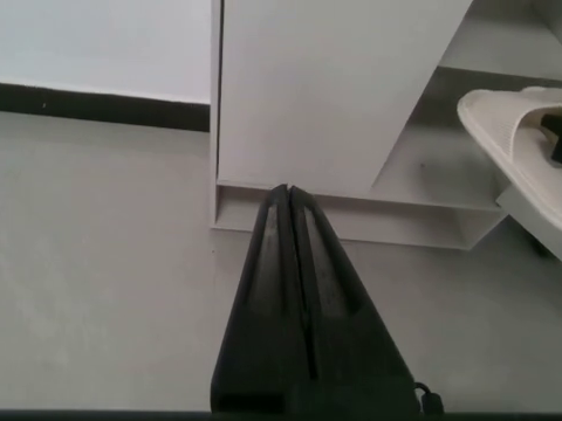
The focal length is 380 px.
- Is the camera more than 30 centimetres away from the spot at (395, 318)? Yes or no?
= yes
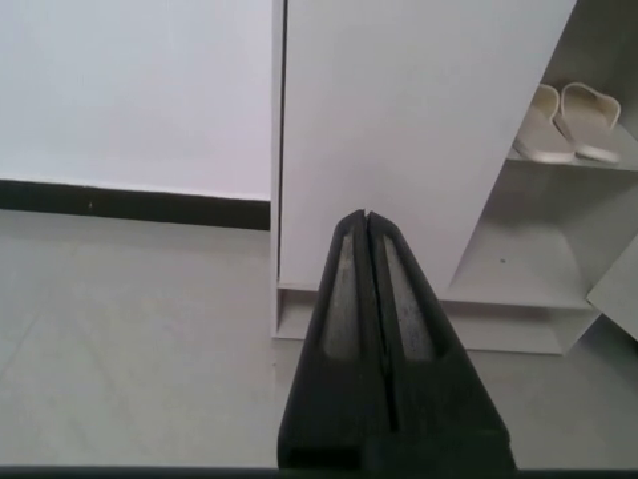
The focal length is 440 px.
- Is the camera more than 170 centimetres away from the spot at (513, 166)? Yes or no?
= no
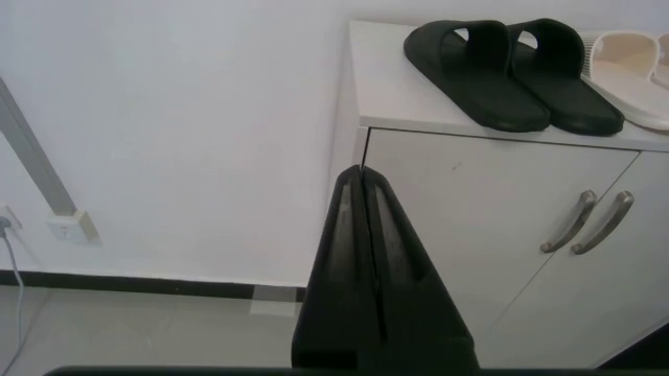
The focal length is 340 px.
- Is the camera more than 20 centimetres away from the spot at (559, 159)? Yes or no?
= yes
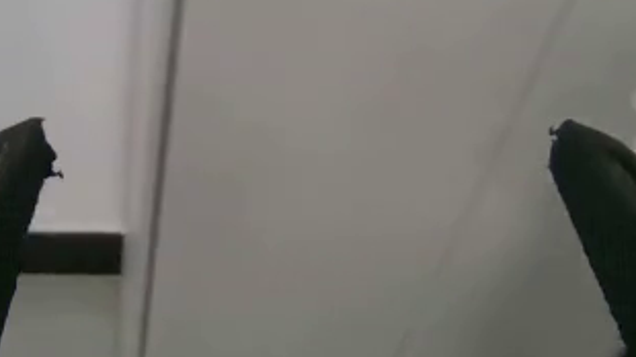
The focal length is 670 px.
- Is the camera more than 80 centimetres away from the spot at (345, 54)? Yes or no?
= no
